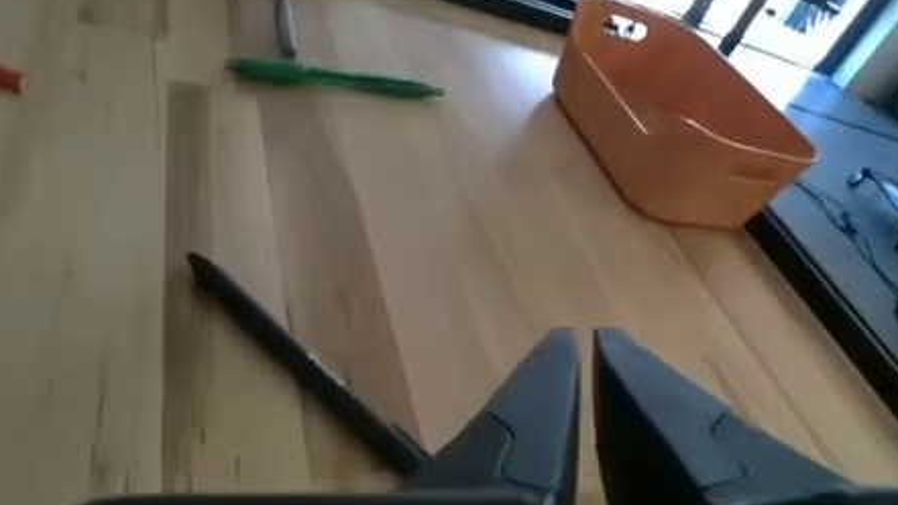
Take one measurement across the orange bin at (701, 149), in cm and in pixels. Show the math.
Actual span ≈ 20.2 cm
Edge pixels: (572, 29), (758, 209)
Apparent span = sqrt((758 - 572)^2 + (209 - 29)^2) = 259 px
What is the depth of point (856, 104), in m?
5.093
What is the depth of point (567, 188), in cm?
44.2
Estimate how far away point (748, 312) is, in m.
0.428
